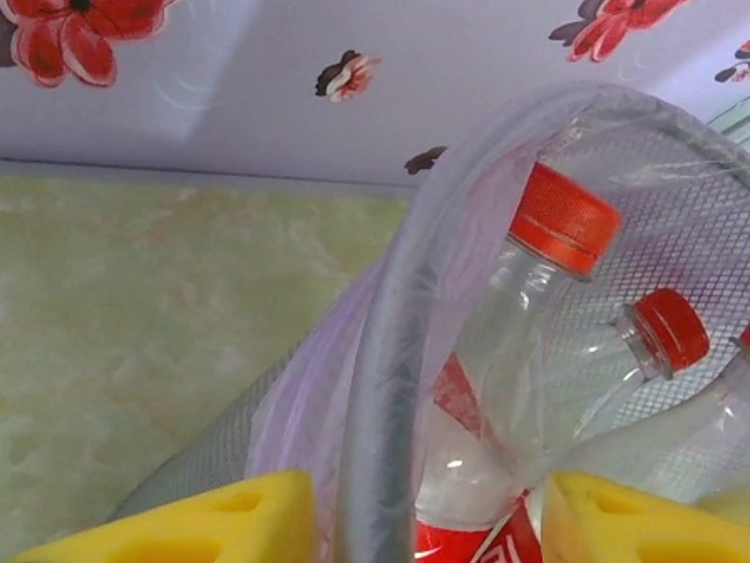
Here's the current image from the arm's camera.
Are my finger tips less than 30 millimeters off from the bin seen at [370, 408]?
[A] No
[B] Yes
B

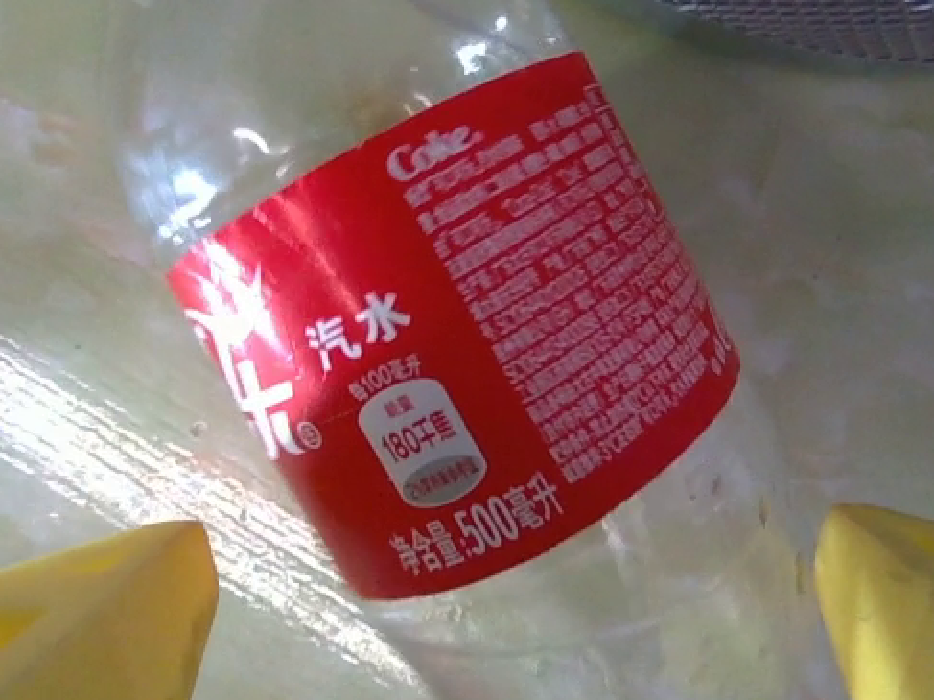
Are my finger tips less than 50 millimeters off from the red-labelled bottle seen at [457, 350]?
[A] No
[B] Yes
B

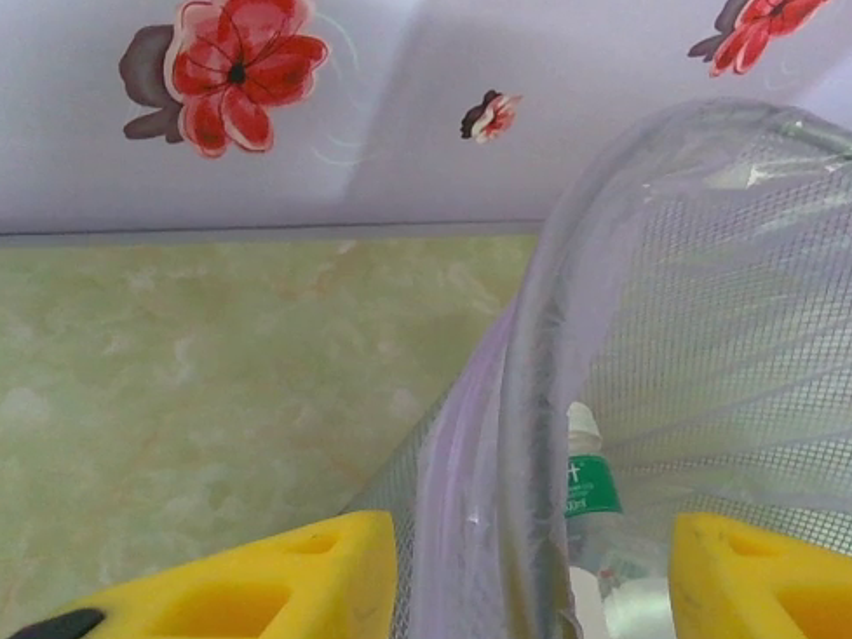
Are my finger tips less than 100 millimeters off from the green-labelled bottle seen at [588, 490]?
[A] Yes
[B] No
B

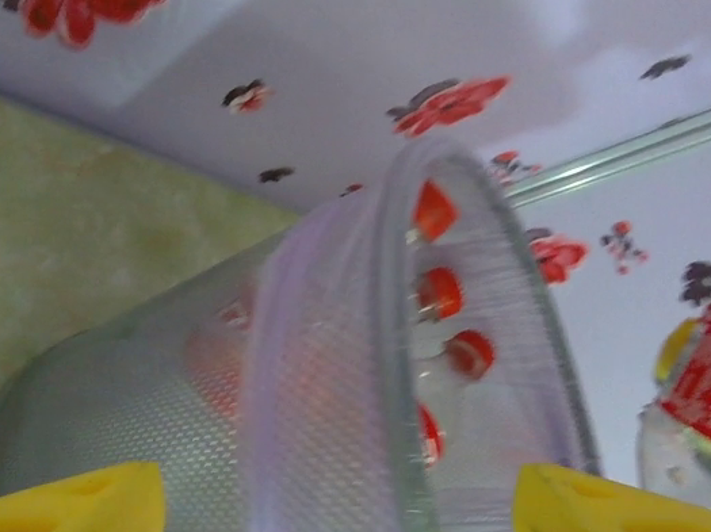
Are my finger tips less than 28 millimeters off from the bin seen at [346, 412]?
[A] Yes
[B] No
B

